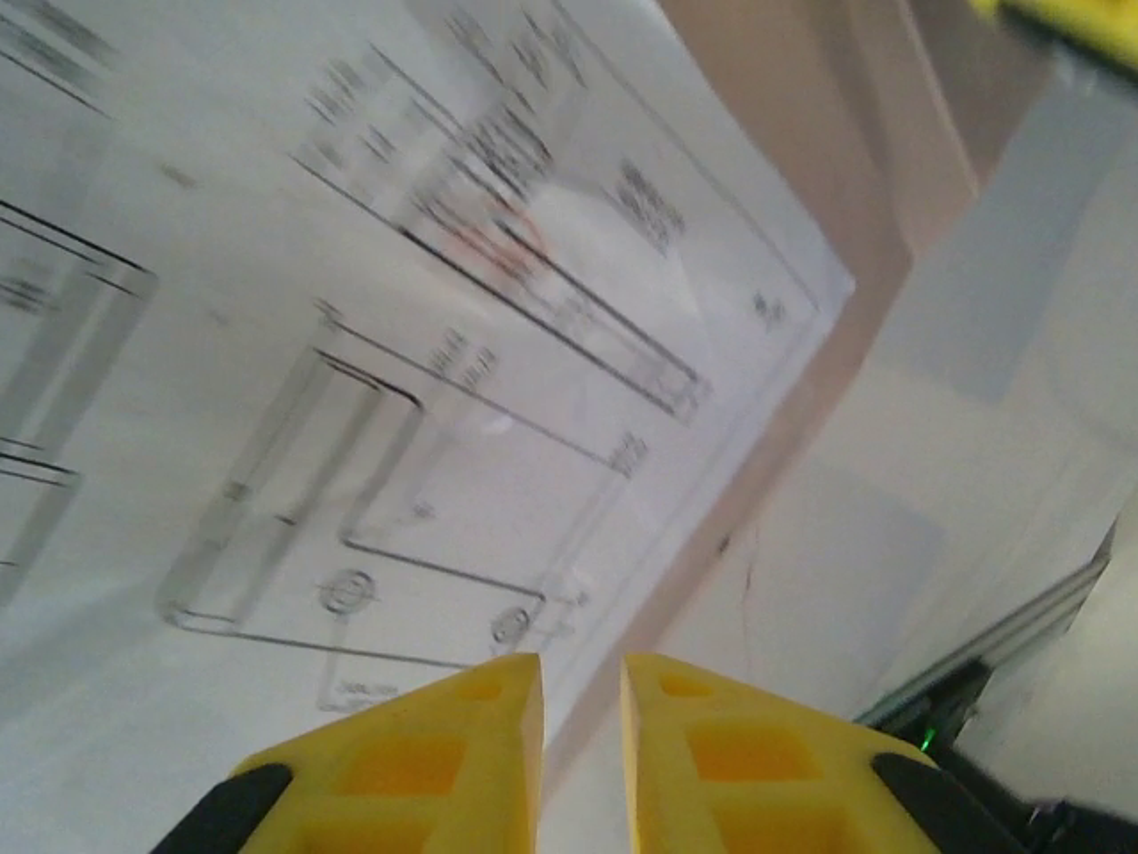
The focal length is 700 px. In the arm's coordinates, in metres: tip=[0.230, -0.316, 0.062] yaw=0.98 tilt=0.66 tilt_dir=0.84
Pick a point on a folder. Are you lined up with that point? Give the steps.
Folder: at (836, 125)
Going straight down, the gripper lands at: (436, 533)
Offset right in the picture ≈ 0.092 m
Offset up in the picture ≈ 0.058 m
Picture right, in the arm's axes = (cos(yaw), sin(yaw)) = (cos(0.98), sin(0.98)) = (0.557, 0.830)
Picture up, in the arm's axes = (-sin(yaw), cos(yaw)) = (-0.830, 0.557)
Move = offset right × picture right + offset up × picture up = 0.092 × (0.557, 0.830) + 0.058 × (-0.830, 0.557) = (0.003, 0.109) m
Goal = tip + move = (0.230, -0.316) + (0.003, 0.109) = (0.233, -0.207) m
Distance to move = √(0.003² + 0.109²) = 0.109 m
Lined up (within 0.02 m)? 0.109 ≥ 0.02, so no
